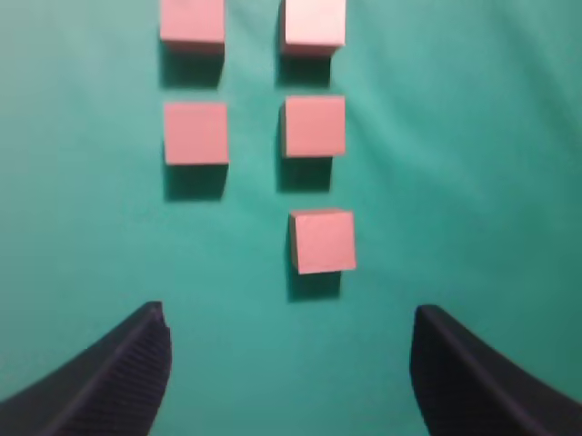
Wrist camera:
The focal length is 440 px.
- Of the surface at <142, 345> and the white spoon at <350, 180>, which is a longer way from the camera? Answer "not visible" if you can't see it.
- not visible
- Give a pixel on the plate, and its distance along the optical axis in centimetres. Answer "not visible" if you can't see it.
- not visible
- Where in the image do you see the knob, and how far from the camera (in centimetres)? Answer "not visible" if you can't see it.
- not visible
